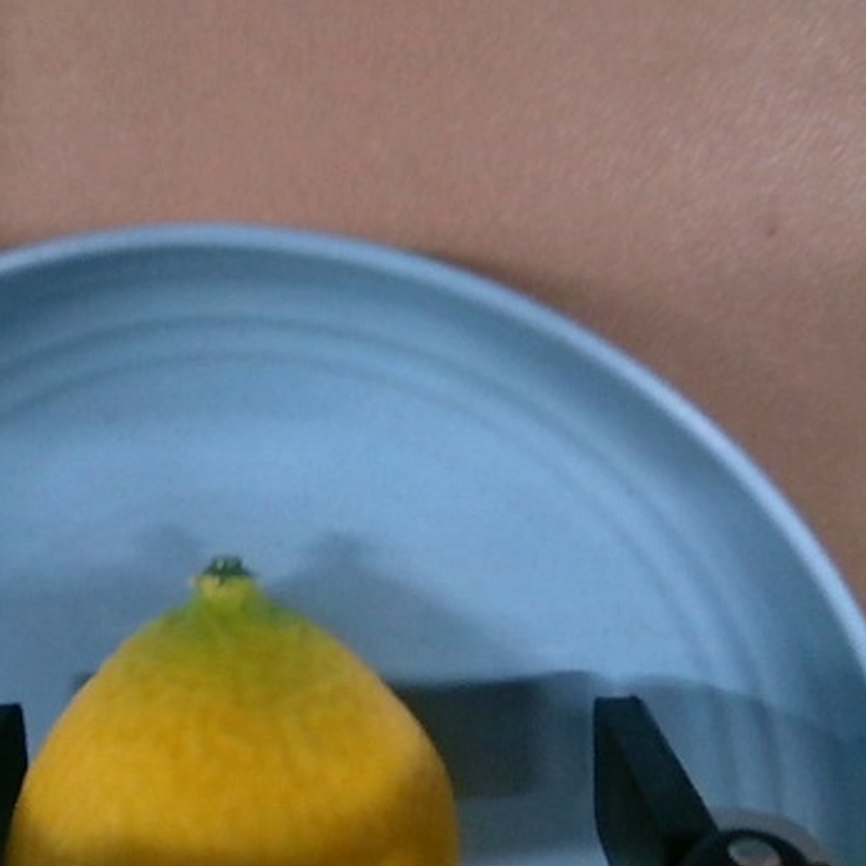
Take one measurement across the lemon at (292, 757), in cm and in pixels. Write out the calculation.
Physical size ≈ 5.1 cm
Endpoints: (36, 757), (439, 757)
Size in pixels = 439 - 36 = 403 px
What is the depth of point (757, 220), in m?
0.146
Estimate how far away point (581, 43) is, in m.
0.145
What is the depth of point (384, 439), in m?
0.146
